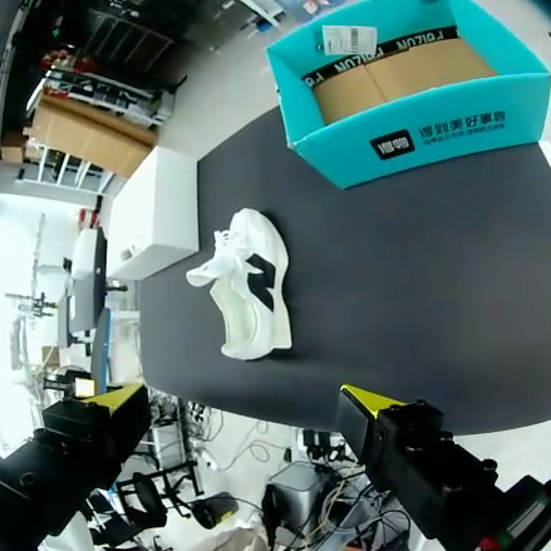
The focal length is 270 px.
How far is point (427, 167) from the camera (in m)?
0.305
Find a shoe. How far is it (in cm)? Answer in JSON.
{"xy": [250, 295], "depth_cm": 43.3}
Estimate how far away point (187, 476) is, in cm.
190.4
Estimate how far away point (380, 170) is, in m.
0.340
